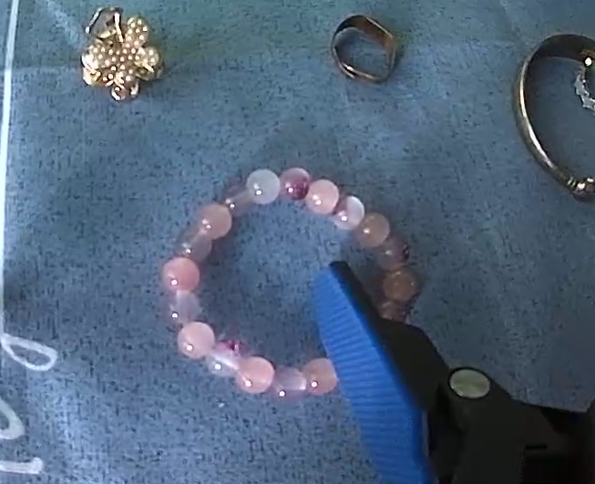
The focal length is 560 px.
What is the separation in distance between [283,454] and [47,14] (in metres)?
0.141

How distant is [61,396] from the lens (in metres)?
0.113

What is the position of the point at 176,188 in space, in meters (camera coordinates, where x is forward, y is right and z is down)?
(0.135, -0.030, -0.013)

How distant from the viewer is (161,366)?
0.394 ft

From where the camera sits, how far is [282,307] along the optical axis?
130mm

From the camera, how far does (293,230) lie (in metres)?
0.138

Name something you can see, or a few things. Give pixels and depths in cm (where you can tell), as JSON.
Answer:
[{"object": "dark ring", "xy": [364, 58]}, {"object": "gold flower brooch", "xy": [123, 63], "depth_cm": 13.3}, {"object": "pink bead bracelet", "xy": [290, 286]}]

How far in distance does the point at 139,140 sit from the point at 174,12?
1.83 inches

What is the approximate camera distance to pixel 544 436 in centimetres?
8.1

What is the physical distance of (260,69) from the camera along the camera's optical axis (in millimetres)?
153

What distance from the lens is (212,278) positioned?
0.425 feet

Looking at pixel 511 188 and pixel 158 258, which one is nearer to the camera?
pixel 158 258

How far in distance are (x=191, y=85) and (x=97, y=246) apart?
0.053 meters

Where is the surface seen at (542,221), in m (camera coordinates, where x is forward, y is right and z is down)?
(0.152, 0.072, -0.003)

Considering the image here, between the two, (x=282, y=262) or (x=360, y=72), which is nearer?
(x=282, y=262)

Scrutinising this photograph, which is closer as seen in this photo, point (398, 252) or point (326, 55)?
point (398, 252)

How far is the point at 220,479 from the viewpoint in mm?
114

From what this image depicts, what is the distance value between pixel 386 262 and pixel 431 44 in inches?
2.98
